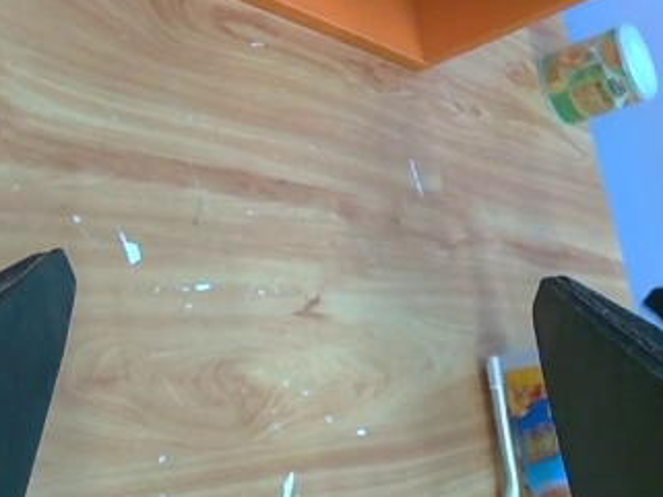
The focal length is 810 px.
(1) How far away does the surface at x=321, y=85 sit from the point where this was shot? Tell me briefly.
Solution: Estimated at 19.1 in.
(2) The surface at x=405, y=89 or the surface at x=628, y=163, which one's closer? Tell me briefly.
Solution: The surface at x=405, y=89.
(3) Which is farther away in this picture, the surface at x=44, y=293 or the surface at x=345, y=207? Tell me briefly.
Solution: Probably the surface at x=345, y=207.
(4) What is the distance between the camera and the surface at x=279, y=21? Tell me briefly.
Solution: About 18.4 in.
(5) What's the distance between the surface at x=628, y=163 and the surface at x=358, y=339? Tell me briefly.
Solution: Around 22.0 in.
